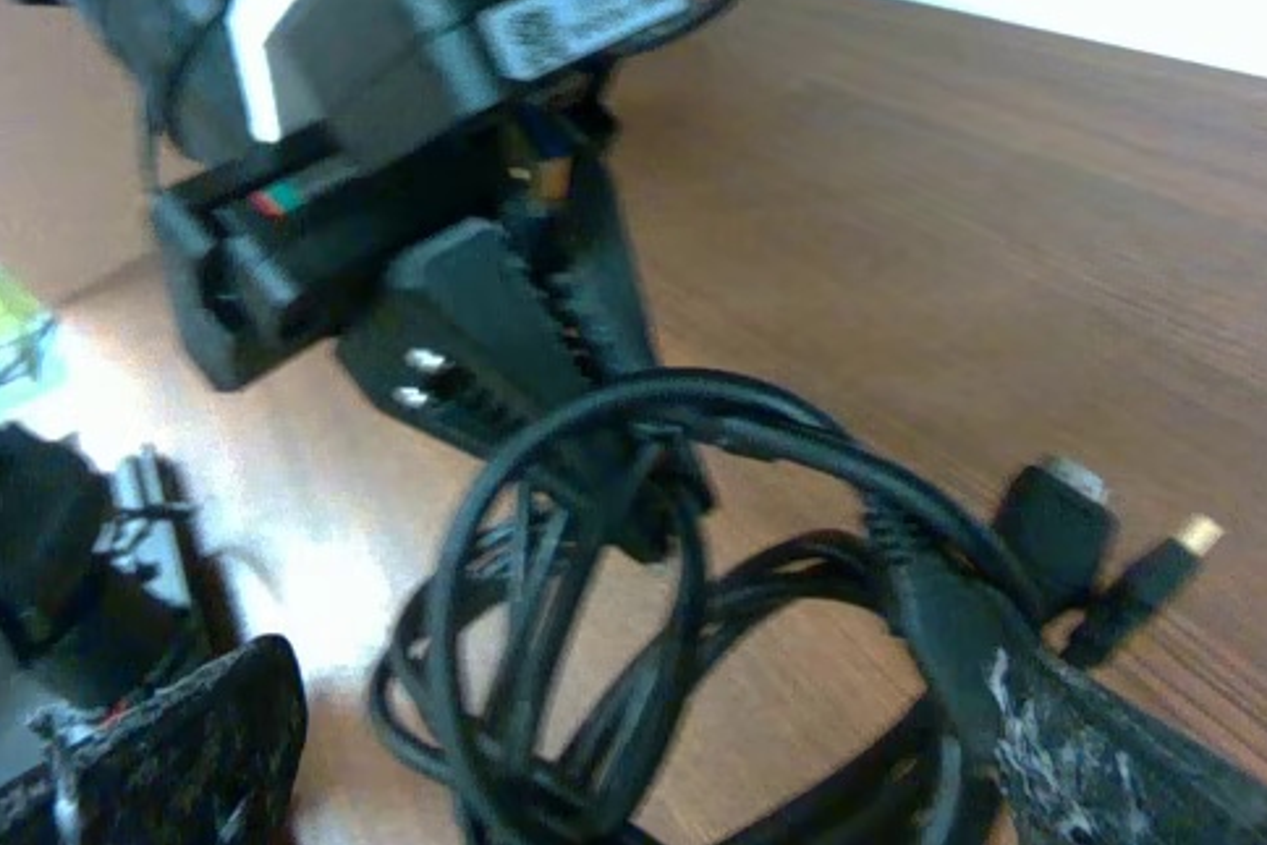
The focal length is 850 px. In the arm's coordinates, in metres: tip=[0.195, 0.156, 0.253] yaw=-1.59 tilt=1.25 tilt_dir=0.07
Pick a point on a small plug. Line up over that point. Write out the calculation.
Small plug: at (1155, 576)
Spot straight below the gripper: below the image
Error right in the image ≈ 0.073 m
Error up in the image ≈ 0.035 m
Image right, in the arm's axes = (cos(yaw), sin(yaw)) = (cos(-1.59), sin(-1.59)) = (-0.019, -1.000)
Image up, in the arm's axes = (-sin(yaw), cos(yaw)) = (1.000, -0.019)
Move = error right · image right + error up · image up = 0.073 · (-0.019, -1.000) + 0.035 · (1.000, -0.019) = (0.034, -0.074) m
Goal = tip + move = (0.195, 0.156) + (0.034, -0.074) = (0.229, 0.082) m
Length of the move = √(0.034² + (-0.074)²) = 0.081 m
Lined up before moving (within 0.02 m)? 0.081 ≥ 0.02, so no
